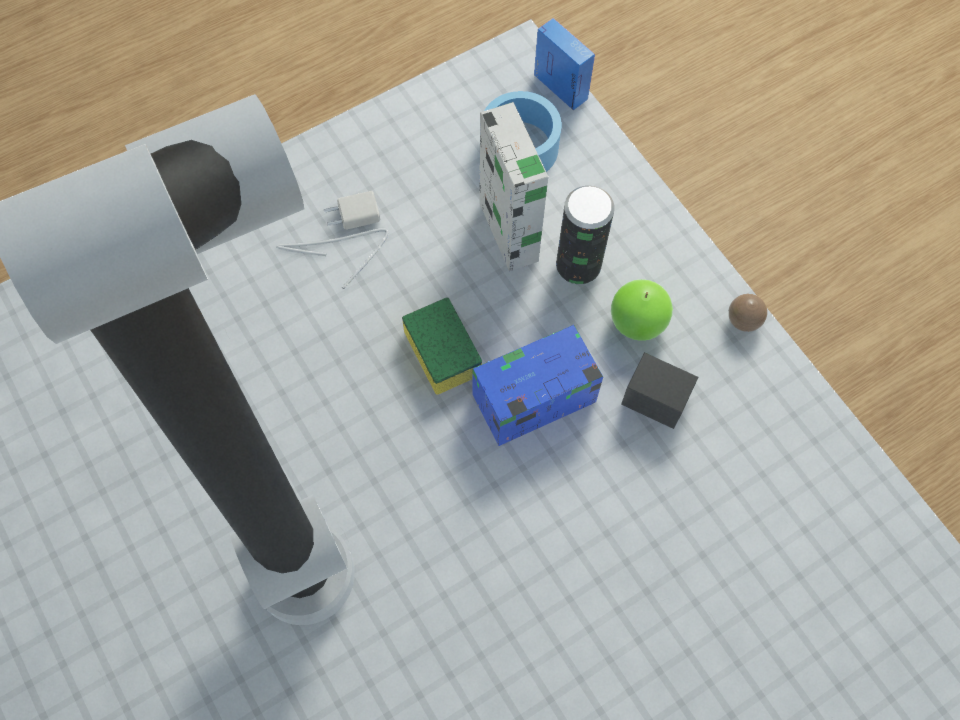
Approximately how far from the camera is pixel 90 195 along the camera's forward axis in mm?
526

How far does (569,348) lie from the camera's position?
112.4cm

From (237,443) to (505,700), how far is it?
0.463 metres

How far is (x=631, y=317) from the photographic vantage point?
1162mm

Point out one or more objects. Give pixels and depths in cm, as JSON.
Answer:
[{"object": "can", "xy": [584, 234], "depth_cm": 113.0}]

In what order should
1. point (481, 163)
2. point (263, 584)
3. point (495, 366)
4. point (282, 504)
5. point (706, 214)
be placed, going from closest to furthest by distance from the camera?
point (282, 504), point (263, 584), point (495, 366), point (481, 163), point (706, 214)

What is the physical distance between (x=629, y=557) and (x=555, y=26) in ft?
2.069

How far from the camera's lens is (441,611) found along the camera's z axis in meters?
1.088

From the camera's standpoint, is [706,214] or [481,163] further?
[706,214]

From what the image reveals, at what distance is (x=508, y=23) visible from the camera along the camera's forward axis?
7.136 feet

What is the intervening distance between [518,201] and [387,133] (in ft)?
0.942

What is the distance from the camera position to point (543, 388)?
3.629ft

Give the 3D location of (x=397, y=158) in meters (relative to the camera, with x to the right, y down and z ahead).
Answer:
(-0.101, -0.246, 1.306)

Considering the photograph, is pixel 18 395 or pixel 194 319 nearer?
pixel 194 319

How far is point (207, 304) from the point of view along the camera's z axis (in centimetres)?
122.5

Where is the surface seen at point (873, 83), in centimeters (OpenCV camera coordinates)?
(78.0, -54.8, 212.0)

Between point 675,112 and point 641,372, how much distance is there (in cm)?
109.3

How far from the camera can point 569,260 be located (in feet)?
3.908
